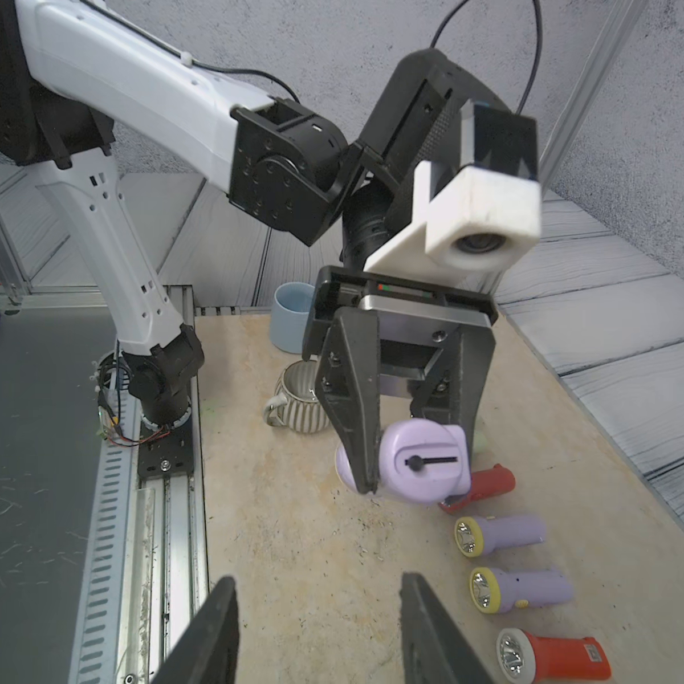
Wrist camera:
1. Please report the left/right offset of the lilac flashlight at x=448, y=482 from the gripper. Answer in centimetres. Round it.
right: 5 centimetres
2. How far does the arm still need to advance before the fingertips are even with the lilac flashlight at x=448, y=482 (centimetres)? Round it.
around 6 centimetres
